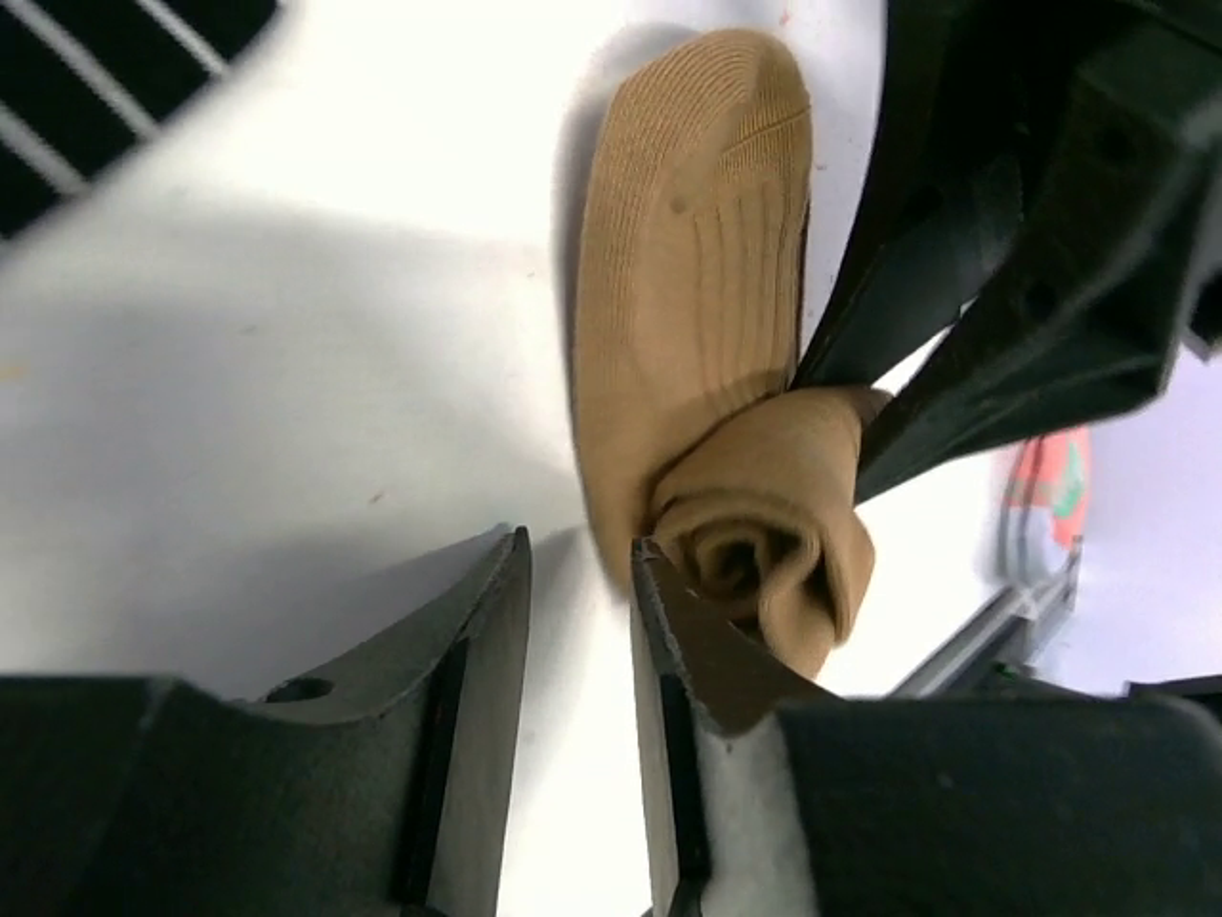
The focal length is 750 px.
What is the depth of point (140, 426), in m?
0.100
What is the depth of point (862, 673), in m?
0.315
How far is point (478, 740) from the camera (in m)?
0.095
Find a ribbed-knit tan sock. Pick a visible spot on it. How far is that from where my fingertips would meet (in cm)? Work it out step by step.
Where the fingertips would meet: at (578, 552), depth ≈ 14.9 cm
Ribbed-knit tan sock: at (684, 323), depth ≈ 17.0 cm
Ahead = object depth - fingertip depth = 17.0 - 14.9 = 2.1 cm
Right of the fingertips ≈ 2.3 cm
Down from the fingertips ≈ -4.9 cm
Distance = sqrt(ahead^2 + right^2 + down^2) = sqrt(2.1^2 + 2.3^2 + (-4.9)^2) = 5.8 cm
